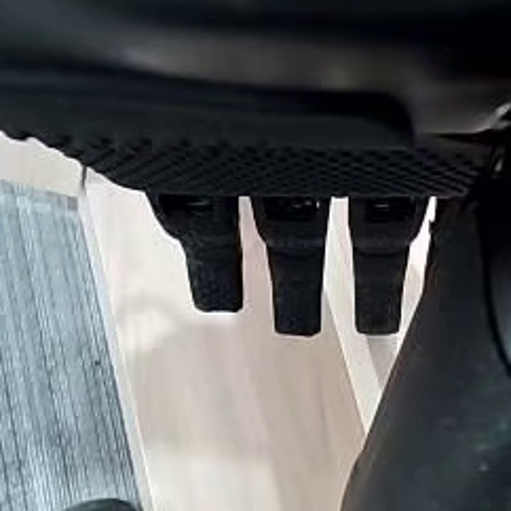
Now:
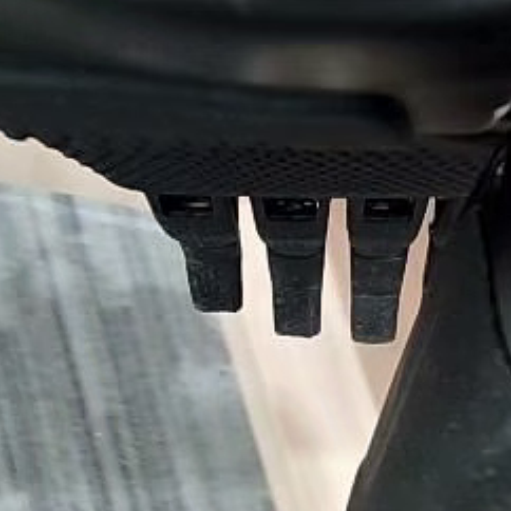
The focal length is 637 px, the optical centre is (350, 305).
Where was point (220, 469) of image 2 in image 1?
[83, 451]
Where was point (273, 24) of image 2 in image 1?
on the gripper
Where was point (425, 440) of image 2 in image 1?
on the gripper
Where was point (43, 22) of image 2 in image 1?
on the gripper
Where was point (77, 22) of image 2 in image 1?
on the gripper
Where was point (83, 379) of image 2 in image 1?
out of view
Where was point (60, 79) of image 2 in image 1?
on the gripper
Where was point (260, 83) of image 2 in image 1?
on the gripper
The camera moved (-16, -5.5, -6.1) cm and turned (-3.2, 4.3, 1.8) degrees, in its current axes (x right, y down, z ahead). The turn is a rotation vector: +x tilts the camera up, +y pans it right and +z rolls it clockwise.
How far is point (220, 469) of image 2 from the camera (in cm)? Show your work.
Match in image 1: (83, 451)
Lens distortion: small
Corrected for the turn = (83, 451) rotated by (3.2, -4.3, -1.8) degrees = (33, 428)
Disparity in x = 33 - 220 = -187 px
Pixels from centre = 33 - 350 = -317 px
Depth = (focal length * move right - pixels from centre * move ahead) / disparity = (637 * (-16) - (-317) * (-6.1)) / (-187) = (-10192 - 1933.7) / (-187) = -12125.7 / (-187) = 64.8 cm
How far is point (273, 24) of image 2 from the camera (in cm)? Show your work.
Match in image 1: it moves with the camera, so can't triangulate
Depth ≈ 4.7 cm
